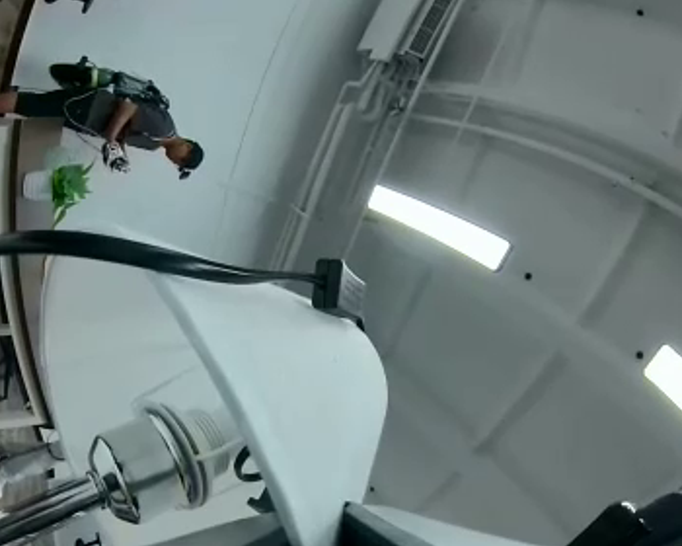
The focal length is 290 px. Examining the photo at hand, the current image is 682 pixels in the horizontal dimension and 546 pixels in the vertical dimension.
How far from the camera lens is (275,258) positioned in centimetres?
334.3

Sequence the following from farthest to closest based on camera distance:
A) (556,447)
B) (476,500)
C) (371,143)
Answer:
(371,143)
(476,500)
(556,447)

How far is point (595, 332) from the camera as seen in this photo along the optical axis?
186.8cm

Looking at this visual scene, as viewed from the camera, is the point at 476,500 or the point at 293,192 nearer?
the point at 476,500

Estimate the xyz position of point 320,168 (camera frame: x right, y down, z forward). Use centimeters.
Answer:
(-19.7, -103.8, 299.7)

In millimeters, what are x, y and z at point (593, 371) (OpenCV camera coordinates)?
(1989, 635, 1822)

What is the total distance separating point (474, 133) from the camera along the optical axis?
2757 mm

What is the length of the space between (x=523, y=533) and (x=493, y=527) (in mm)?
307

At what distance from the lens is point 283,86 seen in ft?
9.59

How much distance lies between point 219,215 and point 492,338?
2.95 metres

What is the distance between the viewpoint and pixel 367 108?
2.93m

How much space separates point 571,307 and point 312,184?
2576 millimetres

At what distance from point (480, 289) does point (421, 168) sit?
1.41m

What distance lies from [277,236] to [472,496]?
3.61 meters

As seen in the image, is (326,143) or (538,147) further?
(326,143)

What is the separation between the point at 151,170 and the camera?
2498 millimetres

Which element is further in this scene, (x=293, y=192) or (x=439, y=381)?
(x=293, y=192)

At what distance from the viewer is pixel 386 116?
9.961ft

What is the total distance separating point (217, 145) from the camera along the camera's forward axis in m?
2.79

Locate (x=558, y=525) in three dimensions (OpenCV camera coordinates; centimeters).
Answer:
(201.1, 207.6, 163.4)

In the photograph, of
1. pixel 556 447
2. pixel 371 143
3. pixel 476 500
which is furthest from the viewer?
pixel 371 143

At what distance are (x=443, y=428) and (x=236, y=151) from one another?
351.1 cm

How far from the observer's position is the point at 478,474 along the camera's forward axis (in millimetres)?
2283
